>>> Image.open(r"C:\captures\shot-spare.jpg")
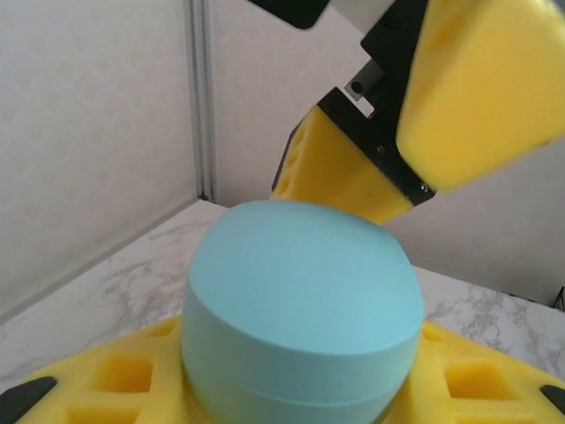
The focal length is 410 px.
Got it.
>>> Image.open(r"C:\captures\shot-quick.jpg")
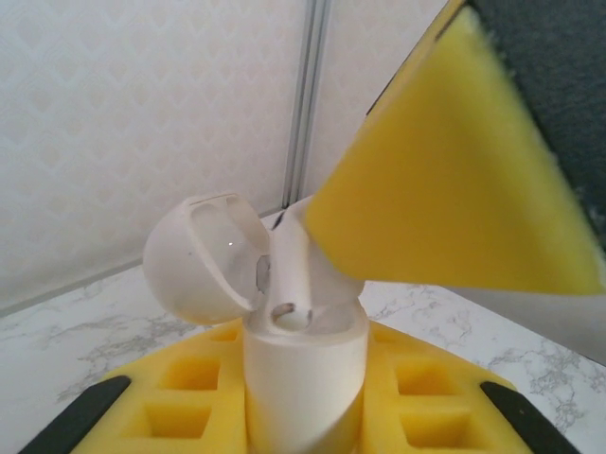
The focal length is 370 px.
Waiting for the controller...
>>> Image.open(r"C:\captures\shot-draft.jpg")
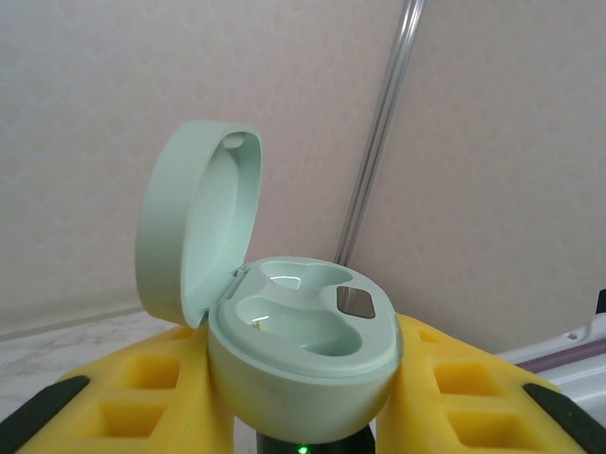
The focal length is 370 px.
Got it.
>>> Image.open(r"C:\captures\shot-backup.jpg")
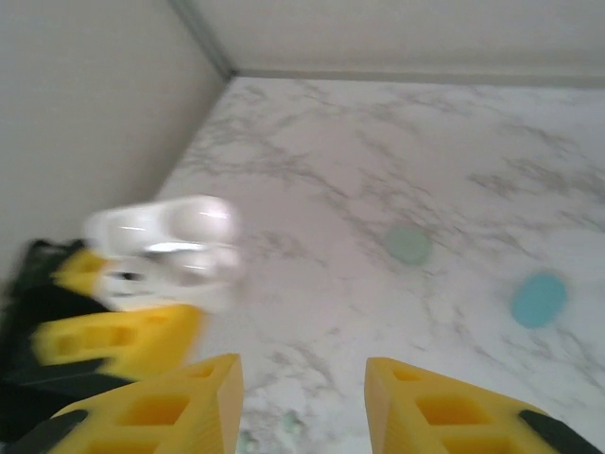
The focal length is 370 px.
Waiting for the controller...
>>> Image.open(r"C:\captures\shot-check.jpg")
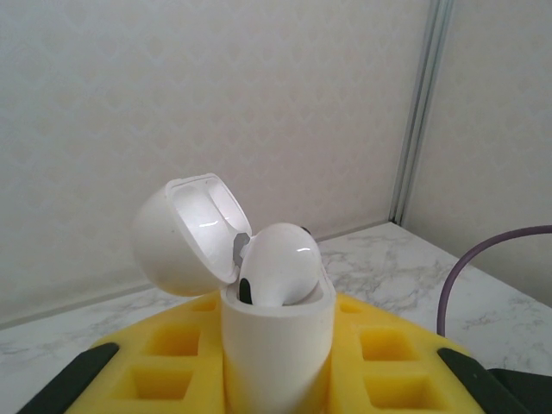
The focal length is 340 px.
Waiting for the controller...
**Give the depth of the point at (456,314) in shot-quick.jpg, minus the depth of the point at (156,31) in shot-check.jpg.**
12.2 cm

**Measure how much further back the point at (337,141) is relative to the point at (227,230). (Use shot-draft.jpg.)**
79.2 cm

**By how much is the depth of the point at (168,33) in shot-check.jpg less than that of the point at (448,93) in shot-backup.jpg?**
8.9 cm

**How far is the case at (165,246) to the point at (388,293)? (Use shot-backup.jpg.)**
36.7 cm

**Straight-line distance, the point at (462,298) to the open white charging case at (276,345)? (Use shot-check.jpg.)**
69.7 cm

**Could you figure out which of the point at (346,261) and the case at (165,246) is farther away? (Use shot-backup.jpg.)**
The point at (346,261)

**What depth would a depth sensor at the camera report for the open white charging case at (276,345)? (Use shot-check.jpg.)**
5.5 cm

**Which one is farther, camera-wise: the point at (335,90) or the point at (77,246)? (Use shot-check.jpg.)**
The point at (335,90)

